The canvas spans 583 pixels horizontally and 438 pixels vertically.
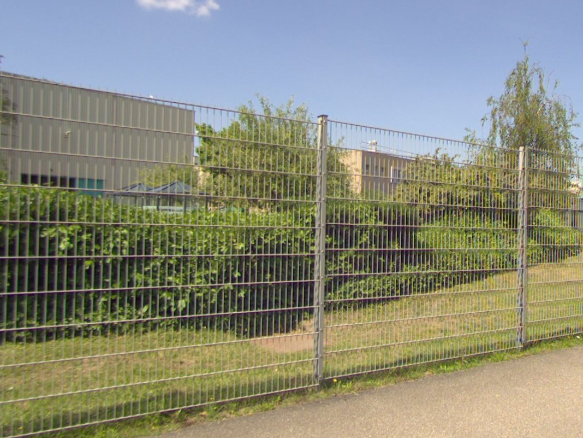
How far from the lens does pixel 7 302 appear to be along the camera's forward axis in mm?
5444

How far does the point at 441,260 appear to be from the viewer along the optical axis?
832 cm

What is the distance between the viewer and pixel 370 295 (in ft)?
24.0

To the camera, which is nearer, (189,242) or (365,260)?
(189,242)

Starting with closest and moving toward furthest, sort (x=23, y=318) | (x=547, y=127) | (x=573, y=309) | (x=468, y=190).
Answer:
(x=23, y=318)
(x=573, y=309)
(x=468, y=190)
(x=547, y=127)

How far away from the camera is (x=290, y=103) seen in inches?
568

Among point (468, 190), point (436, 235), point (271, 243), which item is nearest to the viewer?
point (271, 243)

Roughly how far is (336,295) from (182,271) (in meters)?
2.07

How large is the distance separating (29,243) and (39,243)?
0.19m

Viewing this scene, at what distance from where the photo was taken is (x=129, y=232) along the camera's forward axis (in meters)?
5.95

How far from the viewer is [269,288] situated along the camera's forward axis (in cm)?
669

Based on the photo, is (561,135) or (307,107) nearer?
(307,107)

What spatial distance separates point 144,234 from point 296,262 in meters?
1.88

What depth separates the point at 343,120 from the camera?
4.41 metres

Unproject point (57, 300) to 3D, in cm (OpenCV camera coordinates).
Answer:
(-227, 77, 567)

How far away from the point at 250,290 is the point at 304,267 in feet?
2.52

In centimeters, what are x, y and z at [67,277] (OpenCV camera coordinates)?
(-231, 59, 601)

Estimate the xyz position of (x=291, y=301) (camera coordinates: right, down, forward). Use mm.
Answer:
(14, 973, 6750)

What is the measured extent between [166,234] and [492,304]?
457cm

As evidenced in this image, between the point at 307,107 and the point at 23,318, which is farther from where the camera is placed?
the point at 307,107

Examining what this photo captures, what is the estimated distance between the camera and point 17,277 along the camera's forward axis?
569 cm

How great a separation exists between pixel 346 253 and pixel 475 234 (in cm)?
480

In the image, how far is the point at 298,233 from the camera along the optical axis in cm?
718
